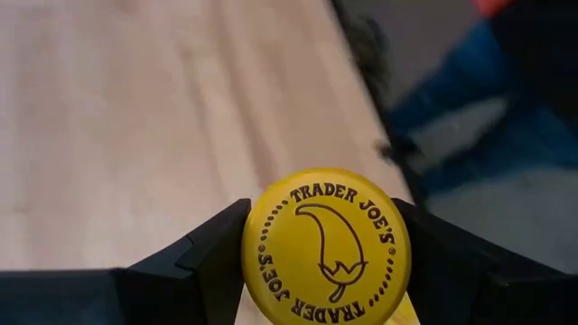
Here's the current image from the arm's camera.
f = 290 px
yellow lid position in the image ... (326, 246)
